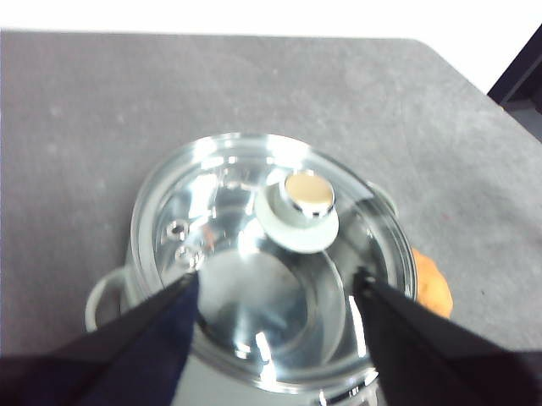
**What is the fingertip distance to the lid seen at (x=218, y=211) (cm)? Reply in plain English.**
Measured at the fingertips, my distance to the lid seen at (x=218, y=211) is 27.5 cm.

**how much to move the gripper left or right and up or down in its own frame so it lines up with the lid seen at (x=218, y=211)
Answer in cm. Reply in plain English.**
To line the gripper up with the lid seen at (x=218, y=211) in its own frame, it should move 6.1 cm to the left and 7.7 cm down.

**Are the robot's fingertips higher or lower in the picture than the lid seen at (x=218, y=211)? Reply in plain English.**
The robot's fingertips are lower in the picture.

